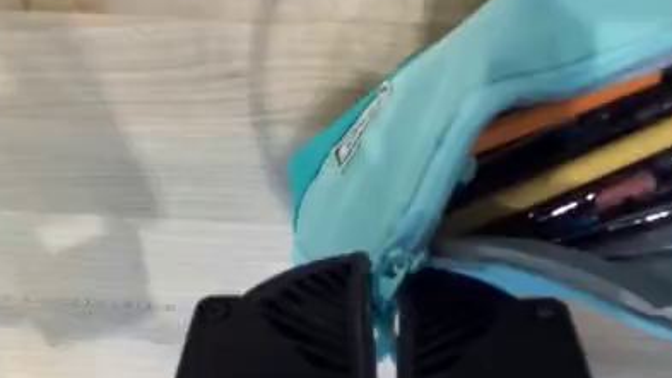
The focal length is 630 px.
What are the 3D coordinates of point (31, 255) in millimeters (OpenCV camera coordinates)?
(-149, 33, 316)

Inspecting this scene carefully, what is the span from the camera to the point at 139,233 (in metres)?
0.30

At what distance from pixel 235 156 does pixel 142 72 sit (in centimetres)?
5.3

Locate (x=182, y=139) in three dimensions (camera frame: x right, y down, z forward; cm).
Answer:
(-6.9, -2.2, 28.7)

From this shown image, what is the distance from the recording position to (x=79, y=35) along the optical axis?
0.918ft

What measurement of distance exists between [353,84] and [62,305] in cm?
18.6

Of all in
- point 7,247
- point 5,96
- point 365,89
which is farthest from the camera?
point 7,247

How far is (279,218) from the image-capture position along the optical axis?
0.29 m

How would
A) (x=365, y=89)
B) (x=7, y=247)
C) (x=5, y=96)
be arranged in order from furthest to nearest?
(x=7, y=247)
(x=5, y=96)
(x=365, y=89)

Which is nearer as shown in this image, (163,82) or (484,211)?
(484,211)

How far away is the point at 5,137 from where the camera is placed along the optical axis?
11.77 inches

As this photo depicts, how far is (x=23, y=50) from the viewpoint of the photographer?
0.936 ft

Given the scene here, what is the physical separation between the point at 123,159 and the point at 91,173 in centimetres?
1.8

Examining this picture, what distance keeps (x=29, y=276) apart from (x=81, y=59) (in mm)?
114

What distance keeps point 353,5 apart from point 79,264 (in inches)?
7.15

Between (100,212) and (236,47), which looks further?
(100,212)

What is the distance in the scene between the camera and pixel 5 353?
0.34m

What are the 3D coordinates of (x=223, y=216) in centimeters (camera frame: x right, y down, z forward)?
(-5.2, 1.3, 29.6)

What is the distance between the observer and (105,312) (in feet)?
1.05

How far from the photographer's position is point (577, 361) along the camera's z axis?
12.4 centimetres

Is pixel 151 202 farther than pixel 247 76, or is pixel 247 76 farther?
pixel 151 202

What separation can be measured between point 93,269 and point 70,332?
0.04 meters

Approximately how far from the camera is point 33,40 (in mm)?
283
